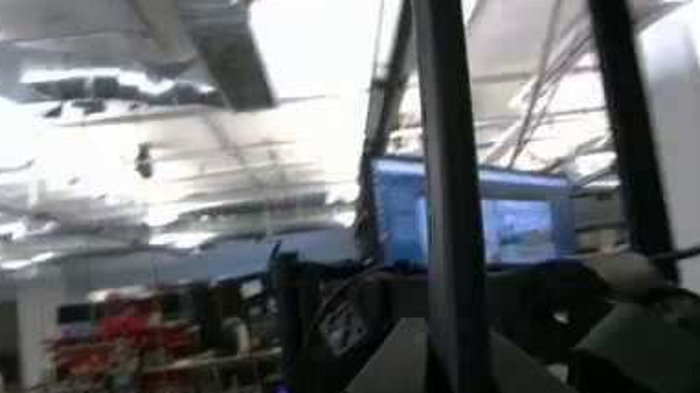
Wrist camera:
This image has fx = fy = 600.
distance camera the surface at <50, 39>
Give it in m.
Roughly 3.69 m from the viewpoint.
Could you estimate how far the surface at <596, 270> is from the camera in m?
It's 0.30 m away.
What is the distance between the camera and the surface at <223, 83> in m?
3.77 m or so.
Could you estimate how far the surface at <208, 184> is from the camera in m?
5.02 m or so.
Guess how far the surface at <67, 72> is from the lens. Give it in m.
Roughly 3.64 m from the viewpoint.
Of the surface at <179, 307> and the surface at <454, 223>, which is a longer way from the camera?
The surface at <179, 307> is further away.
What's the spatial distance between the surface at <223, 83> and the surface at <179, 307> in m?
Approximately 1.93 m.
